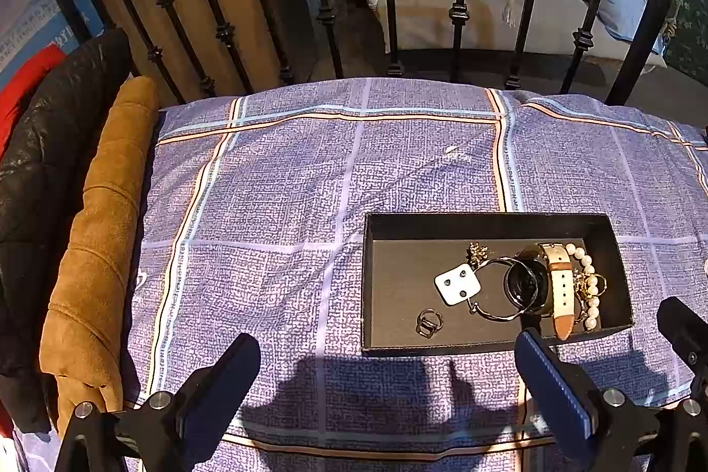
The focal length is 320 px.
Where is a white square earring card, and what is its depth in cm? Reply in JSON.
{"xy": [457, 284], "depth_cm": 23.6}
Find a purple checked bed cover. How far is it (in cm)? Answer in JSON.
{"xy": [285, 203], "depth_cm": 27.7}
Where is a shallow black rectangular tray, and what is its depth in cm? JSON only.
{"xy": [611, 255], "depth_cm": 21.2}
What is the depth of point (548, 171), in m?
0.28
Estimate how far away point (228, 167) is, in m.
0.30
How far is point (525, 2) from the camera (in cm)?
37.4
